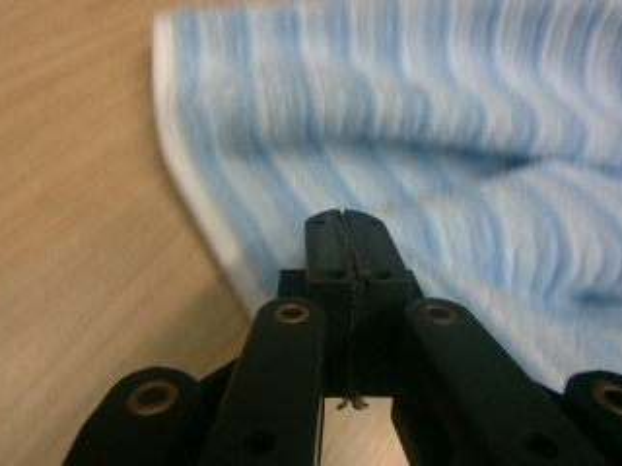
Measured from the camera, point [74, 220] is 13.6 centimeters away.
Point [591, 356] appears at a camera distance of 12.4 centimeters.
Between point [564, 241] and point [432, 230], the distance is 4.6 centimeters.
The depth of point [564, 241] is 14.4 centimeters.
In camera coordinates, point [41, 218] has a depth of 13.5 centimeters.
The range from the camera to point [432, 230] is 14.1 centimeters.
